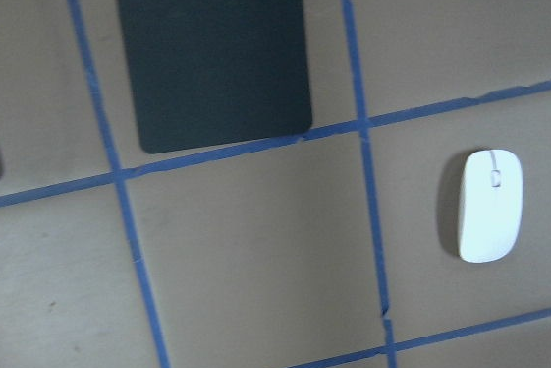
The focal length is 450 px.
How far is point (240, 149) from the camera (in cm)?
43.4
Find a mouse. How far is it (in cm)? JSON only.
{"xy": [491, 187], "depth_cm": 43.7}
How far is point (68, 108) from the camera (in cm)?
41.5
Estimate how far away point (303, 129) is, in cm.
43.3
